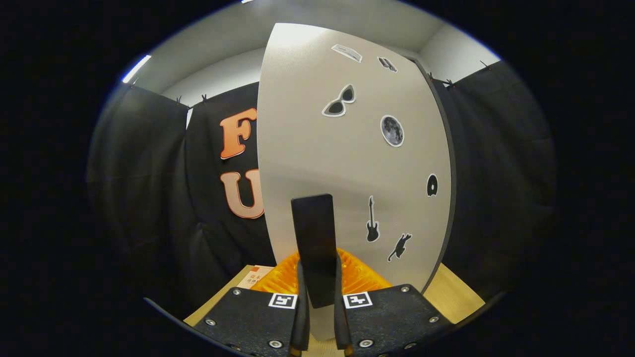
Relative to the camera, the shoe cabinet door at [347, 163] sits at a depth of 0.158 m.
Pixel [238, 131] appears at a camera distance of 0.747 m.
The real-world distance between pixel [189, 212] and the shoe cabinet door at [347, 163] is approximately 0.996 m.
